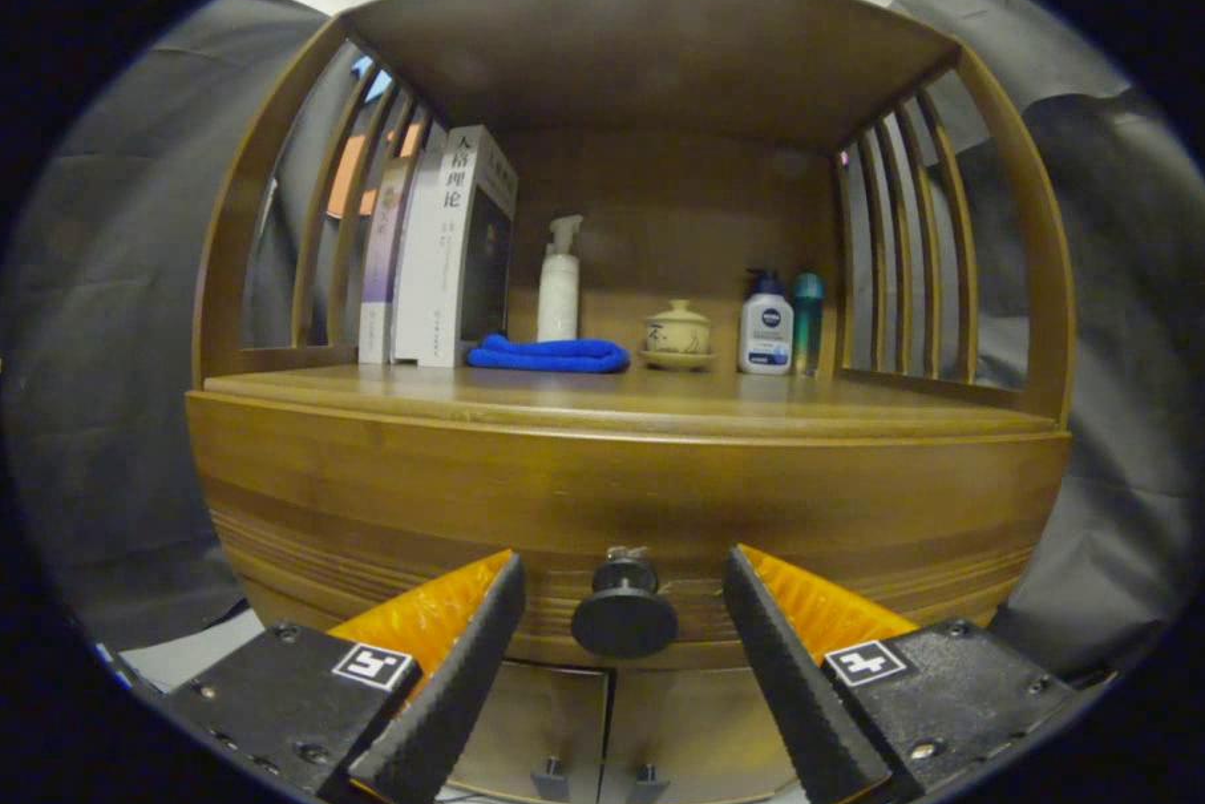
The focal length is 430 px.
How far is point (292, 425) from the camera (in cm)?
15.7
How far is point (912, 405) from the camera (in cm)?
22.6
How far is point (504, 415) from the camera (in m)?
0.166
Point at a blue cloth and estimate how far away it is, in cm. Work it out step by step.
Position in the image: (582, 352)
Endpoints: (473, 350), (627, 358)
Size in the image = sqrt((627 - 473)^2 + (358 - 350)^2) = 154 px
Real size: about 13.7 cm
Depth = focal length * real size / size in the image = 430 * 13.7 / 154 = 38.3 cm
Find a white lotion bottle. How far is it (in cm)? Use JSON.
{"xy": [558, 279], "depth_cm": 45.9}
